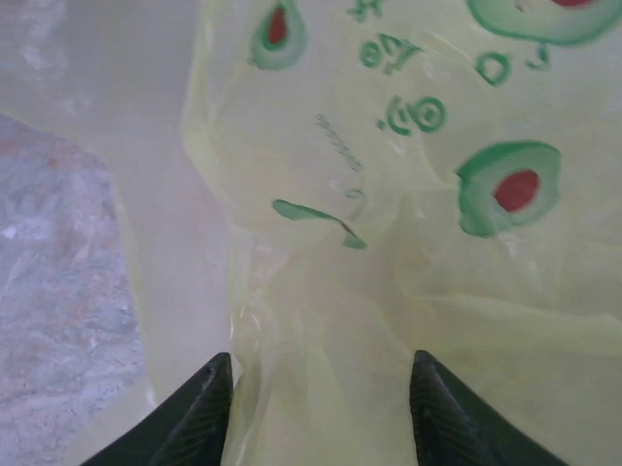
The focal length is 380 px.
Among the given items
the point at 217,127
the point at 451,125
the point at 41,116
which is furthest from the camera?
the point at 41,116

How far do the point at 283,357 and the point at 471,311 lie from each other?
9.3 centimetres

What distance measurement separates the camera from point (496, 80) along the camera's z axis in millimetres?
184

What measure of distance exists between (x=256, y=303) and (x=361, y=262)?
0.201 feet

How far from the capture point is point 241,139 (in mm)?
242

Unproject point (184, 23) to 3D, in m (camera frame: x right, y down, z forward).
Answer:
(-0.103, -0.166, 0.299)

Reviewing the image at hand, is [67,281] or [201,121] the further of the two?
[201,121]

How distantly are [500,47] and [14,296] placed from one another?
311 mm

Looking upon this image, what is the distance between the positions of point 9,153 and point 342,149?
256 millimetres

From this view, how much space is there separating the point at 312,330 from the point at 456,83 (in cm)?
14.5

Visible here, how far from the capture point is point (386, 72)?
20.6 cm

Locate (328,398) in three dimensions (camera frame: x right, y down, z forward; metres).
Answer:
(0.007, 0.077, 0.177)

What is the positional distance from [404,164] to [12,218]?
0.866 feet

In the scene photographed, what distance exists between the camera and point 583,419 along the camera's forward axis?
154mm

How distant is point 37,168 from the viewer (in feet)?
0.89

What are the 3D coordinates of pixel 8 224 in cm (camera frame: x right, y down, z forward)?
(-21.0, -0.6, 25.8)

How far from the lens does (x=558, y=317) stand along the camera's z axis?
16.8 cm

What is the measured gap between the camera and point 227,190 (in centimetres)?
23.4

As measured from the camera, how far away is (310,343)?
190 millimetres

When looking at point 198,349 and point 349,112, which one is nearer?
point 198,349

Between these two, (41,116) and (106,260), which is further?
(41,116)

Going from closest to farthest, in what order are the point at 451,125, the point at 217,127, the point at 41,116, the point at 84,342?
the point at 451,125 → the point at 84,342 → the point at 217,127 → the point at 41,116

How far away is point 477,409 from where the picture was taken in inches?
2.53
